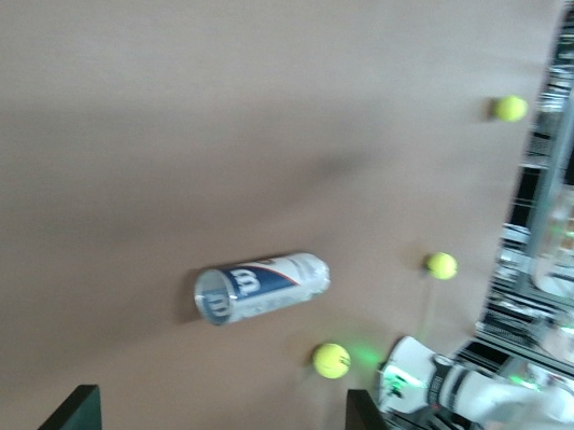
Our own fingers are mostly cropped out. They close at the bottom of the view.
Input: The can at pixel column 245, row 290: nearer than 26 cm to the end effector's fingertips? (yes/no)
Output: no
